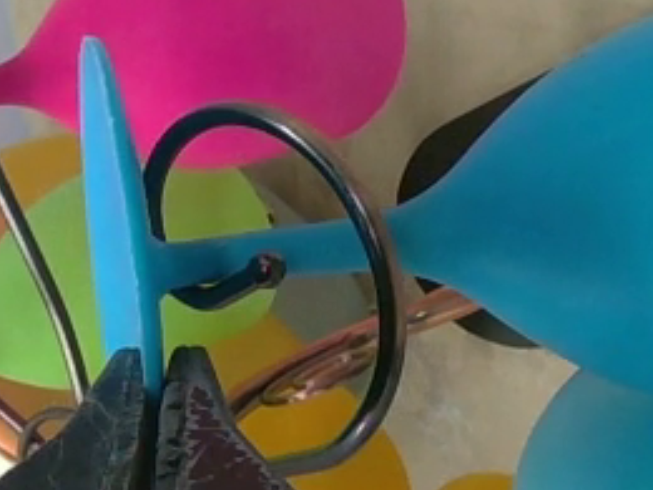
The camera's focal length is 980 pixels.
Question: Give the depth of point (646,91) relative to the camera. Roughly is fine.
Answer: 16 centimetres

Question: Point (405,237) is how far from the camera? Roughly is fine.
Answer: 17 centimetres

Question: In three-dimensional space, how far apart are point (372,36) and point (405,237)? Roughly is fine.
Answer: 12 centimetres

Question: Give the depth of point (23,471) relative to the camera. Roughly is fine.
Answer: 9 centimetres

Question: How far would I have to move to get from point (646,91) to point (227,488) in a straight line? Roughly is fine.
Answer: 11 centimetres

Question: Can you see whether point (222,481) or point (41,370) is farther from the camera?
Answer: point (41,370)

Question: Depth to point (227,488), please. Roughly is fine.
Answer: 9 centimetres

